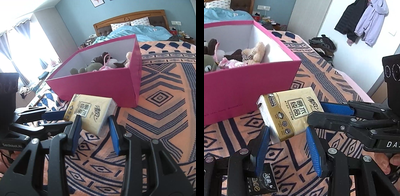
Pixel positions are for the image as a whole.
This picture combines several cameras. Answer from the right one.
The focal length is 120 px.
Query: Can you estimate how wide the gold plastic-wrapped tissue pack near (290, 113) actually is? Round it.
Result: 5 centimeters
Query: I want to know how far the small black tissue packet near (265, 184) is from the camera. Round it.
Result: 12 centimeters
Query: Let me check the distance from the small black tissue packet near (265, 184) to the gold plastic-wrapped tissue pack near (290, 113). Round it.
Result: 10 centimeters
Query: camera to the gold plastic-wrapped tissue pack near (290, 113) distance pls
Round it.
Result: 12 centimeters
